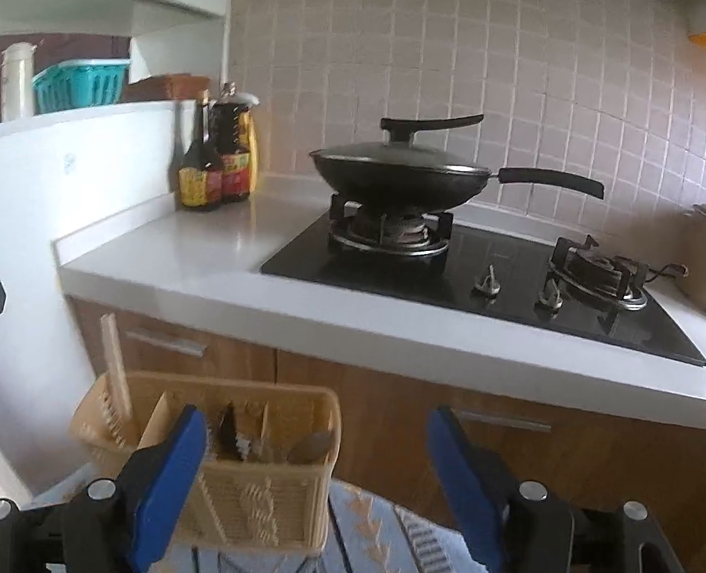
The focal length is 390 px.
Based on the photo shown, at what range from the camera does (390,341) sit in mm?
415

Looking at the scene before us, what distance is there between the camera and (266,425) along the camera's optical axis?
258mm

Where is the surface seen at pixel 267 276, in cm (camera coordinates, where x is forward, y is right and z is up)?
(51.6, -11.6, 1.5)

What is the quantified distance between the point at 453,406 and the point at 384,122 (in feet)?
1.53

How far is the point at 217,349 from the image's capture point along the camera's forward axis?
489 millimetres

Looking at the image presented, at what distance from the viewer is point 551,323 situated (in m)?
0.47

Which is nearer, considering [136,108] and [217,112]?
[136,108]

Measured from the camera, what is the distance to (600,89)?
2.308 ft

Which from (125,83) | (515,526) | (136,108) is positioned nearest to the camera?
(515,526)

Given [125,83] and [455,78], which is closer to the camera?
[125,83]

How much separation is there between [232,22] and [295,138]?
39.0 cm

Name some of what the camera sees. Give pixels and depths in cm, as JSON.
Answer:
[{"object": "white counter", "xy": [196, 250], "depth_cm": 58.0}, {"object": "lidded wok", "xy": [395, 169], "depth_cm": 52.4}, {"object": "beige woven utensil caddy", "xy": [258, 494], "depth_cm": 21.7}]

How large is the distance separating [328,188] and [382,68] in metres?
0.34

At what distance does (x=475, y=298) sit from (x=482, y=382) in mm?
136

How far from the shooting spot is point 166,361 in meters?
0.53

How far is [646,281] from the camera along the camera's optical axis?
27.81 inches

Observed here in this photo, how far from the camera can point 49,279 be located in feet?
1.58

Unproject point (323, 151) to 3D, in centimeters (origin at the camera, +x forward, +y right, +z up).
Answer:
(60.4, -4.5, 22.3)
